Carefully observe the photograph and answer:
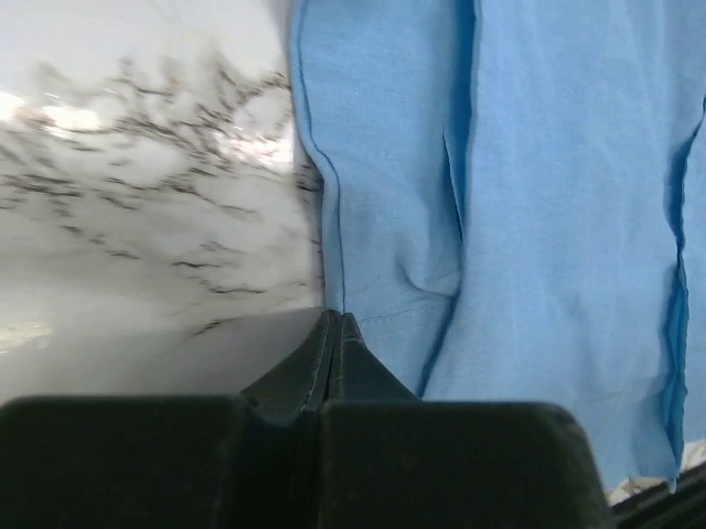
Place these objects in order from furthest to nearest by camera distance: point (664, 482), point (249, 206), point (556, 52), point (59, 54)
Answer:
point (664, 482)
point (556, 52)
point (249, 206)
point (59, 54)

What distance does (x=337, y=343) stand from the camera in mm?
114

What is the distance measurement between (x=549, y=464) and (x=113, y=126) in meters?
0.125

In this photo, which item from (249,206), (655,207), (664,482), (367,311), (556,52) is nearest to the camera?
(249,206)

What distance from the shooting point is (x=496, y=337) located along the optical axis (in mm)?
185

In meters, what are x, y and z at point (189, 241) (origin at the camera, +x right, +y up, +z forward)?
(-0.050, 0.008, 0.128)

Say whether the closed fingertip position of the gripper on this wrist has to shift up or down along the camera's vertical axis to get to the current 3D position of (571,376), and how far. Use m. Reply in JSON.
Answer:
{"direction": "down", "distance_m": 0.041}

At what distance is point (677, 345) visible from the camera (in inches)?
11.45

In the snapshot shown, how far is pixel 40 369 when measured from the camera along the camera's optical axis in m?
0.114

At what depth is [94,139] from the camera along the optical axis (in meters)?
0.112

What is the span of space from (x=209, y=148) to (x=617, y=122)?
0.200 metres

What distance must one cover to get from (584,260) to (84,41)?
228 millimetres

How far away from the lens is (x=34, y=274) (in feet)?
0.360

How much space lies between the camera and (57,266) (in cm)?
11.2

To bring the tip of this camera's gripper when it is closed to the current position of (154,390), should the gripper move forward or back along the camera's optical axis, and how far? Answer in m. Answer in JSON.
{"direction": "back", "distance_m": 0.019}

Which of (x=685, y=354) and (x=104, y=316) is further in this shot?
(x=685, y=354)

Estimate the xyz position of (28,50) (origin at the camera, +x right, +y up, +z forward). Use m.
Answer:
(-0.078, 0.052, 0.102)

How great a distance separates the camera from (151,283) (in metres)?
0.125

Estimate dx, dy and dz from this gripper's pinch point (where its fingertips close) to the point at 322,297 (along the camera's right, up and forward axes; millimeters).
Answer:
(-6, 9, 6)

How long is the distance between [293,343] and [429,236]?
0.064 m

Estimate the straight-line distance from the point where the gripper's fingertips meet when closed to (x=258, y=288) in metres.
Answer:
0.029

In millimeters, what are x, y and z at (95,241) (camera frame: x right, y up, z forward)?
(-70, 8, 116)

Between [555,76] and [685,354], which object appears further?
[685,354]

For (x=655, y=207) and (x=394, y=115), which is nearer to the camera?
(x=394, y=115)

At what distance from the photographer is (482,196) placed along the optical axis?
0.168 m

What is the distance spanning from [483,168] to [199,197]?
10.5 cm

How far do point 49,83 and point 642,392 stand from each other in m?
0.349
